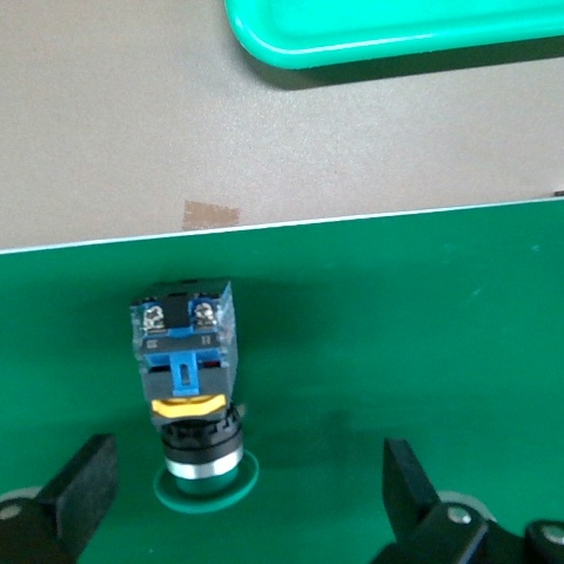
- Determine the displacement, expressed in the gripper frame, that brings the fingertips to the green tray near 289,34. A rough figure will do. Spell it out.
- One centimetre right / eighteen centimetres up / eight centimetres forward
